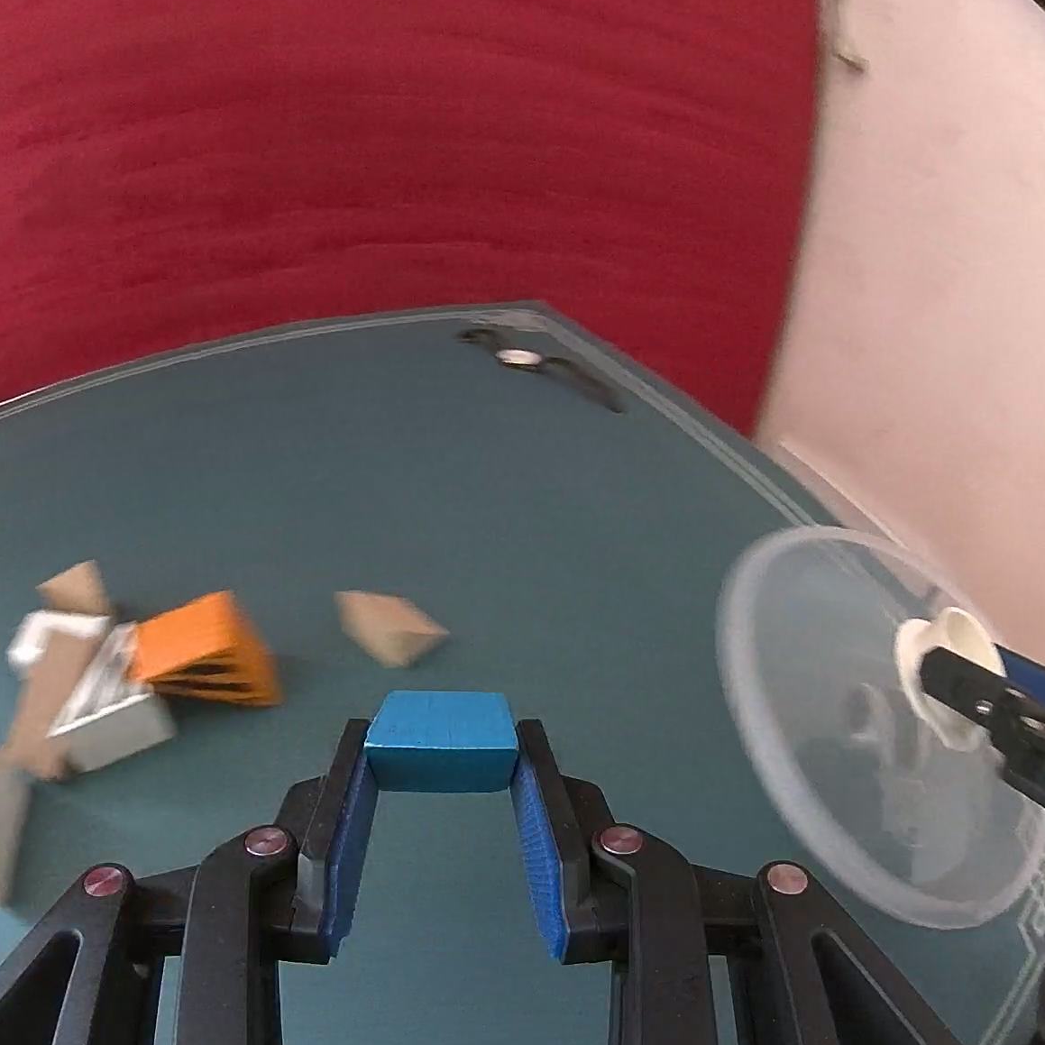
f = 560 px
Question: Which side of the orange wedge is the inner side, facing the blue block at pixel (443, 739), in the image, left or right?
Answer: right

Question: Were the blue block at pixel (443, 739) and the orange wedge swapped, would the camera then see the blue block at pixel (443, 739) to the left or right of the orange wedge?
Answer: left

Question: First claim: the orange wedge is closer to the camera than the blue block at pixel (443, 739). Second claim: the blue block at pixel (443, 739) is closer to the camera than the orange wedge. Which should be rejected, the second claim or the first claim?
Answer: the first claim

